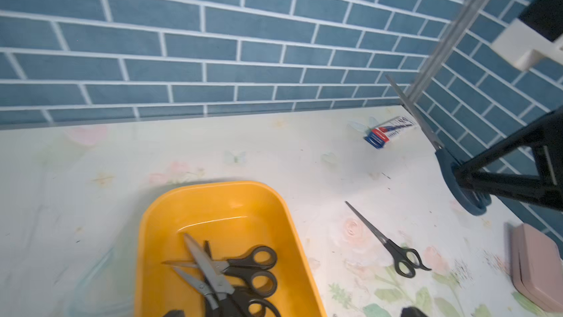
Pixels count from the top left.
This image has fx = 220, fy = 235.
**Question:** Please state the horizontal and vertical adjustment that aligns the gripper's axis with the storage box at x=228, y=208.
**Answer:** Left: 8.9 cm, down: 8.5 cm.

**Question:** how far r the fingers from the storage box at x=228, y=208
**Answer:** About 23.6 cm.

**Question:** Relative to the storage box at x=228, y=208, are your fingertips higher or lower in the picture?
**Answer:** Lower.

